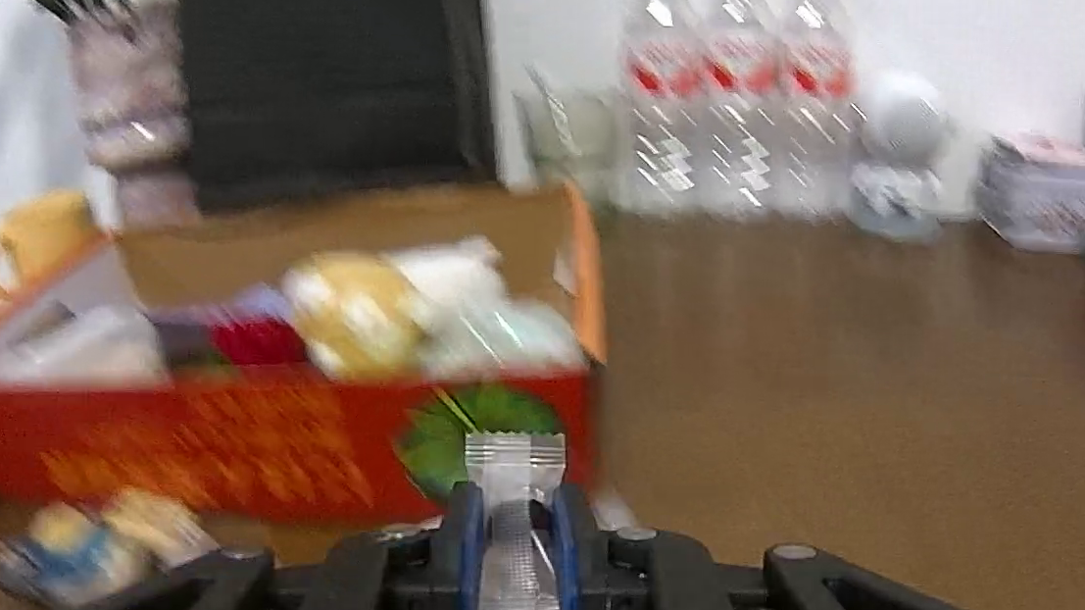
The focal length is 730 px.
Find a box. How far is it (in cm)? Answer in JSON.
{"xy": [282, 445], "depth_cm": 25.6}
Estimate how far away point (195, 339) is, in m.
0.365
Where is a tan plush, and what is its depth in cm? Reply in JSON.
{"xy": [359, 317], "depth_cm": 31.6}
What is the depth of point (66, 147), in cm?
73.3
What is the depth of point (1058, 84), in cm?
50.7
